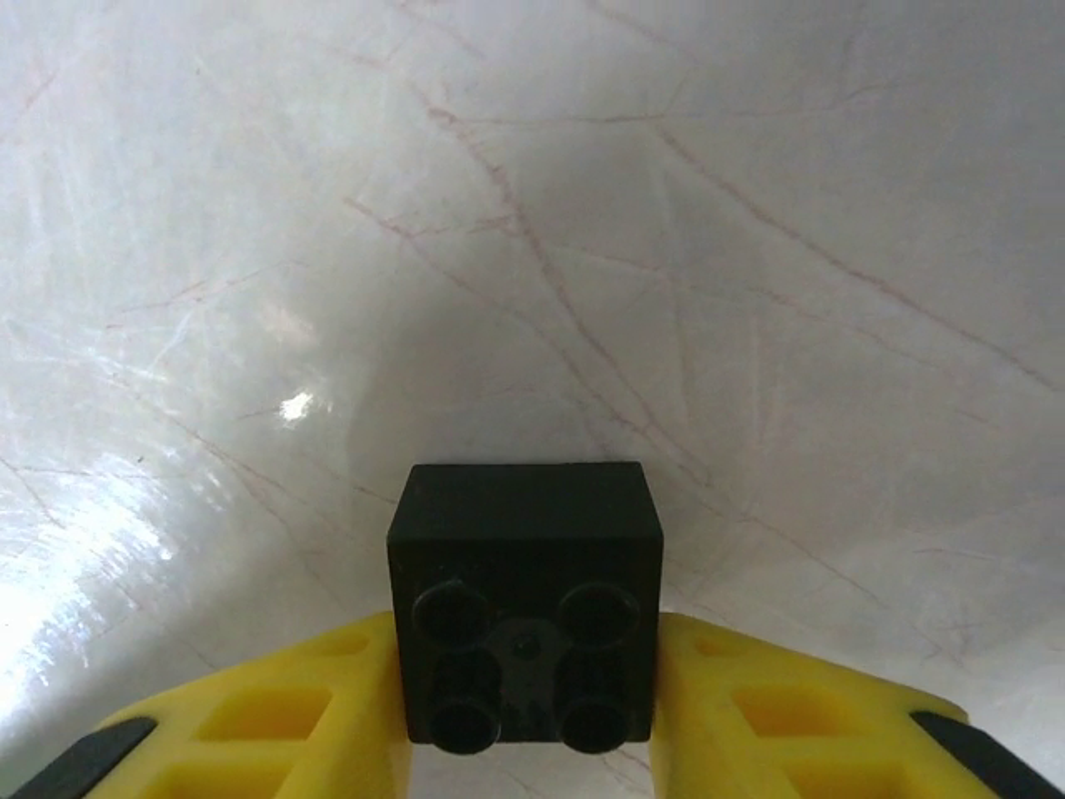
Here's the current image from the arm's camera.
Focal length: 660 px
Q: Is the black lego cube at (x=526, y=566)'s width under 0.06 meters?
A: yes
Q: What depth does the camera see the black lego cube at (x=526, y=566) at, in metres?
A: 0.077 meters
